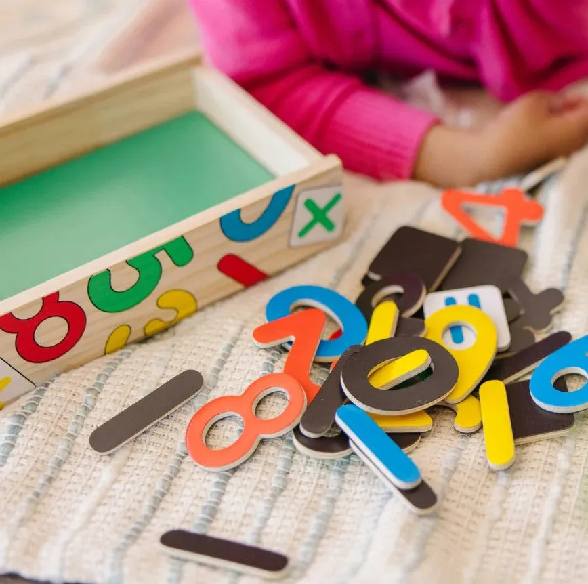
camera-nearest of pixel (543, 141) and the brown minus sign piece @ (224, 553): brown minus sign piece @ (224, 553)
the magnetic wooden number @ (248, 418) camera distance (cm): 45.2
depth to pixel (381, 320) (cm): 48.5
